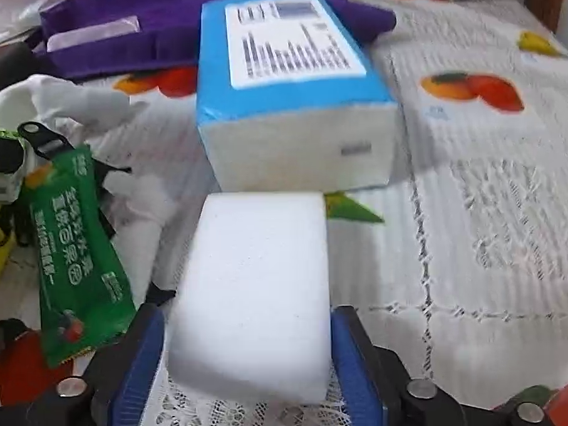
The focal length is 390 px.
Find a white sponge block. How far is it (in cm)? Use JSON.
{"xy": [252, 290], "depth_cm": 11.6}
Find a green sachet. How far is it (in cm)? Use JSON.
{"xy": [76, 253], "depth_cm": 17.5}
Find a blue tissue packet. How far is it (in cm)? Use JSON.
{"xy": [289, 84], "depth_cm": 16.6}
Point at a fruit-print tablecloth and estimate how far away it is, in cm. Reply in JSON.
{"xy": [521, 240], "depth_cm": 15.7}
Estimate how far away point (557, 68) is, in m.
0.262
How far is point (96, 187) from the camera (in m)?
0.198
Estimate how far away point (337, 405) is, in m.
0.127
